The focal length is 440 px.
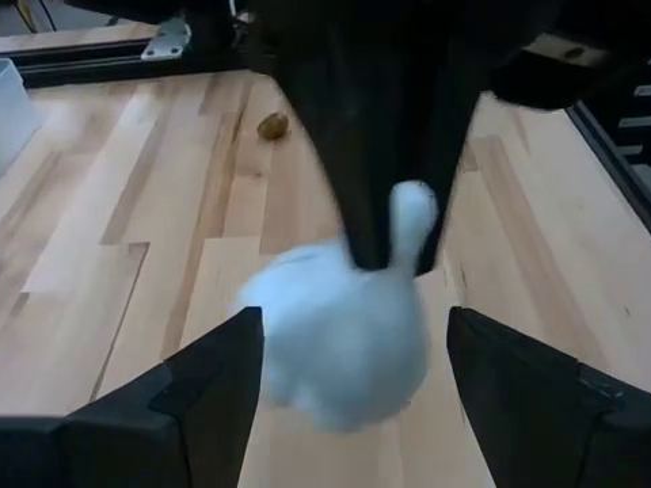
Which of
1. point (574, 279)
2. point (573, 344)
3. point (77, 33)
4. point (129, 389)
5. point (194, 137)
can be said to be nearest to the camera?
point (129, 389)

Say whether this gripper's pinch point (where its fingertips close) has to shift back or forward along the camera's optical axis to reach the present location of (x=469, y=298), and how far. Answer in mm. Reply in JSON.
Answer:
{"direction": "forward", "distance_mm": 172}

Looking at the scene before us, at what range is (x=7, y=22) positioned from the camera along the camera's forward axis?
10.302 ft

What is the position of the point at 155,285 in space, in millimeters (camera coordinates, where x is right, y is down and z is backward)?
(-121, 29, -309)

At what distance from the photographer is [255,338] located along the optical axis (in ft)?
0.310

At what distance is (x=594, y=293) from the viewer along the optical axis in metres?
0.278

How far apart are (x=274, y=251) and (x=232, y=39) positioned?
13.06 inches

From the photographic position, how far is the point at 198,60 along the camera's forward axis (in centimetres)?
52.1

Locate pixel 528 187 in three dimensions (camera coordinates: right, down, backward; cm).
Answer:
(16.0, -4.4, -34.9)

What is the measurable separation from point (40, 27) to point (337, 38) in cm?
114.9

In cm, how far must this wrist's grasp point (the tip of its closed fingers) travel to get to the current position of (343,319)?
1.1

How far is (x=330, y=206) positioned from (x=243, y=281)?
94 mm

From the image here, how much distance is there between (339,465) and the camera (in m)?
0.220

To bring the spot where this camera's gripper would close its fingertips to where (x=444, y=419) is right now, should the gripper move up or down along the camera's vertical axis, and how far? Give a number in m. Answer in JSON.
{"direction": "down", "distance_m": 0.073}

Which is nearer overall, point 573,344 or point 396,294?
point 396,294

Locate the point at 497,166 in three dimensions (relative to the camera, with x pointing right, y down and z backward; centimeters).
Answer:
(14.3, -6.5, -37.0)

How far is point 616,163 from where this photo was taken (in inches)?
14.20

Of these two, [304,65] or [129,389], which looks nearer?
[129,389]

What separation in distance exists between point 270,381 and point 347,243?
1.77 inches

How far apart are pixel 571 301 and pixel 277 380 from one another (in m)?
0.227

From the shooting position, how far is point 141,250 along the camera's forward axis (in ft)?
1.095

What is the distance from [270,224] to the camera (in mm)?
343

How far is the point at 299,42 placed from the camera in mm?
111

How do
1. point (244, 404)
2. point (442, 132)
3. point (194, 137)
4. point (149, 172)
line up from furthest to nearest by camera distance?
point (194, 137) > point (149, 172) > point (442, 132) > point (244, 404)

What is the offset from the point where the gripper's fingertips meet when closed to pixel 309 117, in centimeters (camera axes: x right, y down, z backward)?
(-1.2, -5.3, -0.6)

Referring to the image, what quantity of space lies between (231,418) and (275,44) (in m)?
0.094

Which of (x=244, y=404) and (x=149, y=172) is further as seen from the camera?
(x=149, y=172)
